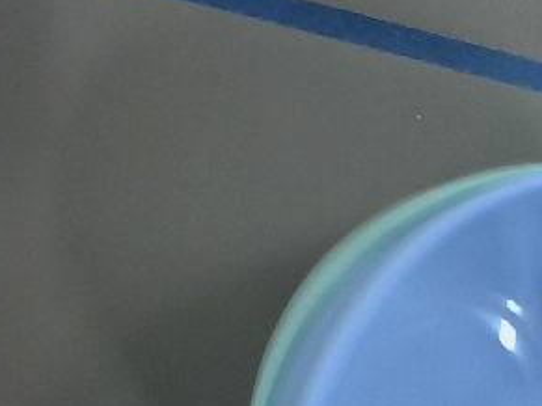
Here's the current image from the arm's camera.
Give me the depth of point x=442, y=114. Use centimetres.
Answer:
27cm or so.
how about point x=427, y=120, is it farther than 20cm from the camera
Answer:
yes
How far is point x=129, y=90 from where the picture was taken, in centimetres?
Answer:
26cm or so.
